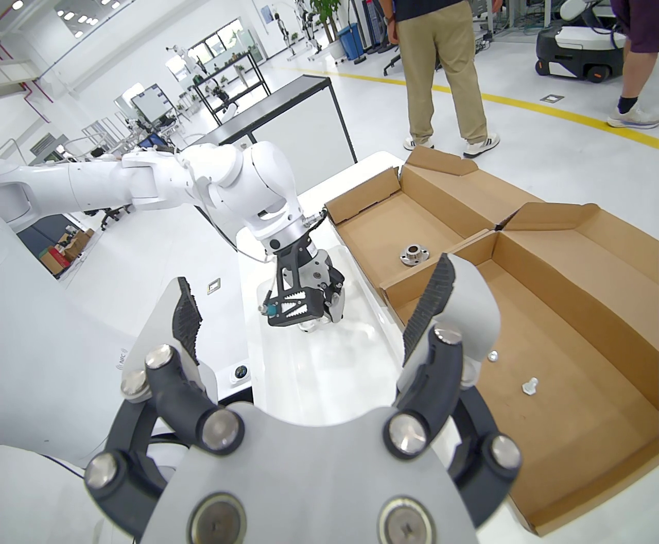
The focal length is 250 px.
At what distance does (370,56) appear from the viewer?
4.166 metres

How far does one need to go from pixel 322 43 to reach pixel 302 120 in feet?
18.234

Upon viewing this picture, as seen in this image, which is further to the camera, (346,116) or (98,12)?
(98,12)

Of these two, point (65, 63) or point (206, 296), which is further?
point (65, 63)

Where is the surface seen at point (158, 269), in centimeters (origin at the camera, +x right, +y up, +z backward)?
(-151.0, -6.3, -235.6)

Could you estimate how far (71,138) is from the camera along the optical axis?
470.0cm

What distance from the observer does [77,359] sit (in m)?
0.349

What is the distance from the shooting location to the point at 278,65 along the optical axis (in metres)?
5.065

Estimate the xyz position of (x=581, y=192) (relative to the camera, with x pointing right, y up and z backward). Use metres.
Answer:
(1.346, 0.361, -1.161)

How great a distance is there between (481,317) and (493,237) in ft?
1.352

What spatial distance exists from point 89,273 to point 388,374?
3.946 metres

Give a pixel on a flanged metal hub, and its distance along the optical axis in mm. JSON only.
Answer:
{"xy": [412, 254], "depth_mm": 489}

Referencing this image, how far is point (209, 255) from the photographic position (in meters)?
2.161

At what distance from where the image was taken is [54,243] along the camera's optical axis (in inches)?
132.97

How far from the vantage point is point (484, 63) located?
2453 millimetres

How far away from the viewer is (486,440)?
0.060 m

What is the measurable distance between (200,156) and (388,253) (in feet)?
1.290

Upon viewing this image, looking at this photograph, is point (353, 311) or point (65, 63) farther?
point (65, 63)
